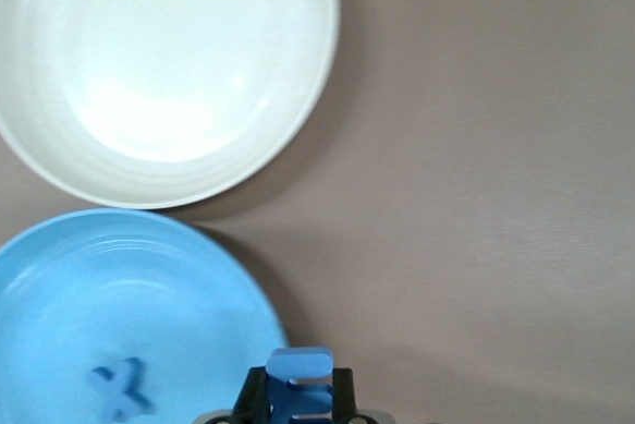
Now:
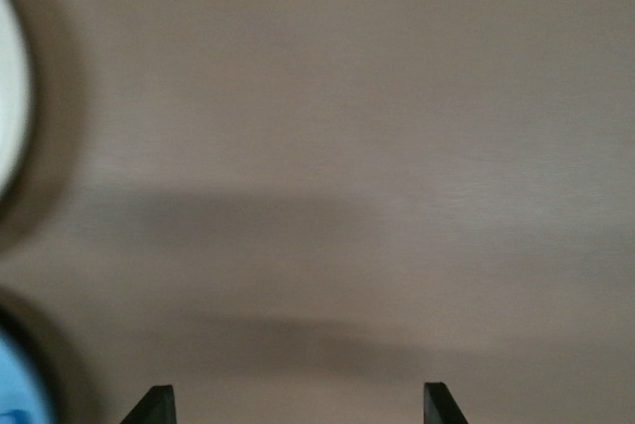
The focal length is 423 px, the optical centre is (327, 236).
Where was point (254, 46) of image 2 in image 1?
[511, 34]
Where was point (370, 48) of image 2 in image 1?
[633, 46]
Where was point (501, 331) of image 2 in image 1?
out of view
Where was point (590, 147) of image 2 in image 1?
out of view
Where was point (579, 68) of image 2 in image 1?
out of view
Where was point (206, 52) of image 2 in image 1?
[461, 35]
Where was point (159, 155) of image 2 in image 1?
[400, 130]
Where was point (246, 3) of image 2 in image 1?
out of view
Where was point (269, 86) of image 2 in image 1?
[522, 74]
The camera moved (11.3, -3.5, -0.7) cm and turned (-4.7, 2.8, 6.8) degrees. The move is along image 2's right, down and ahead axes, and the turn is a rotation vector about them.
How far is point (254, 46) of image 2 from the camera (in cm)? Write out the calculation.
Same point in image 1: (511, 34)
Lens distortion: small
Corrected for the turn = (511, 34) rotated by (4.7, -2.8, -6.8) degrees = (467, -26)
Disparity in x = 467 - 254 = 213 px
Pixels from centre = 467 - 327 = 140 px
Depth = (focal length × move right - pixels from centre × move ahead) / disparity = (423 × 11.3 - 140 × (-0.7)) / 213 = (4779.9 - (-98)) / 213 = 4877.9 / 213 = 22.9 cm
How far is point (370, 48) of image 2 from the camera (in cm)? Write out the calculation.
Same point in image 1: (633, 46)
Lens distortion: small
Corrected for the turn = (633, 46) rotated by (4.7, -2.8, -6.8) degrees = (589, -25)
Disparity in x = 589 - 370 = 219 px
Pixels from centre = 589 - 327 = 262 px
Depth = (focal length × move right - pixels from centre × move ahead) / disparity = (423 × 11.3 - 262 × (-0.7)) / 219 = (4779.9 - (-183.4)) / 219 = 4963.3 / 219 = 22.7 cm
